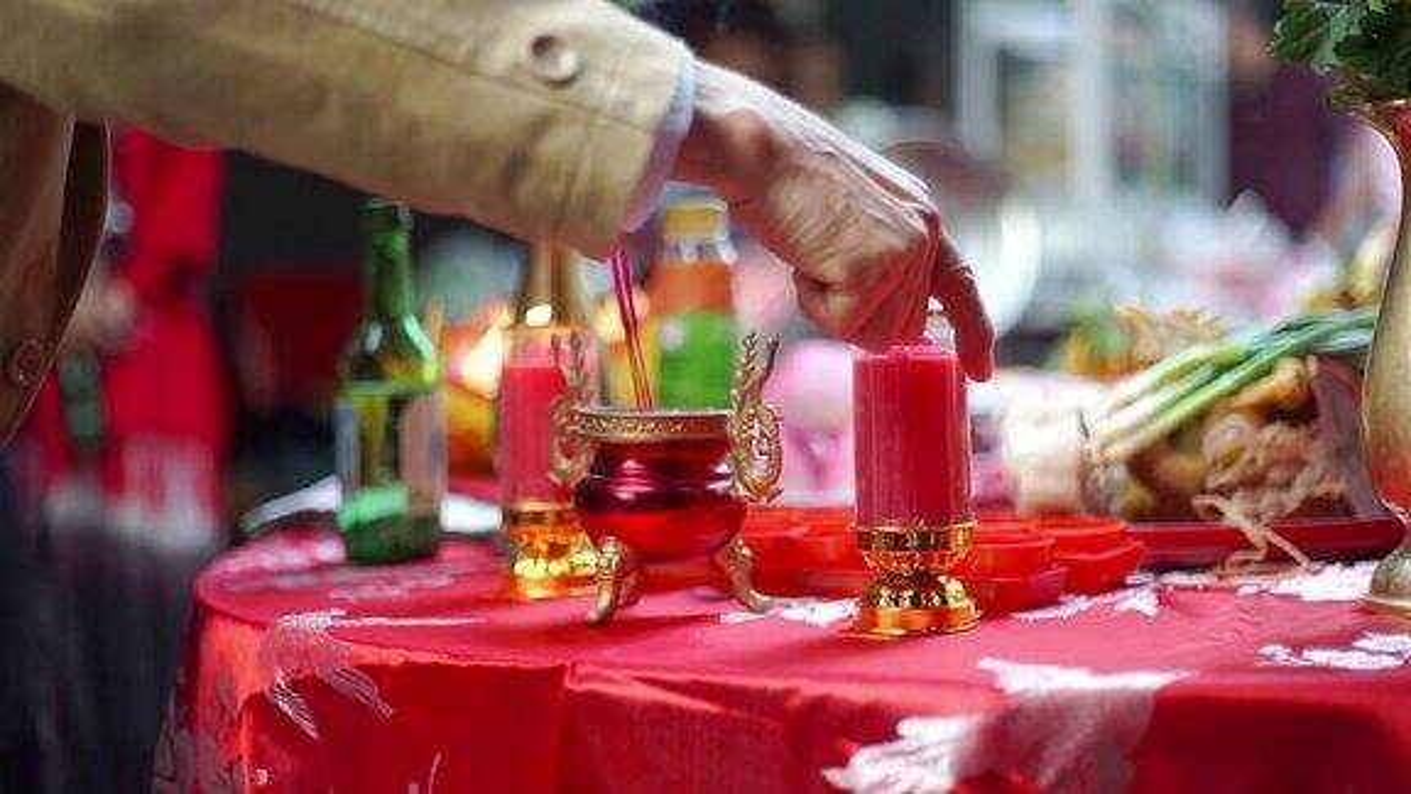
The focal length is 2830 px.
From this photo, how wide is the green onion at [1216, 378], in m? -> 0.03 m
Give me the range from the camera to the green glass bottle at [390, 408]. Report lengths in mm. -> 1719 mm
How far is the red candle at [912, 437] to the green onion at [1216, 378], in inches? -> 11 in
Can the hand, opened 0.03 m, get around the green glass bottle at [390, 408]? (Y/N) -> N
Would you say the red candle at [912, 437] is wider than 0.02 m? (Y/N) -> Y
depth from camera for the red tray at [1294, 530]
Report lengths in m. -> 1.54 m
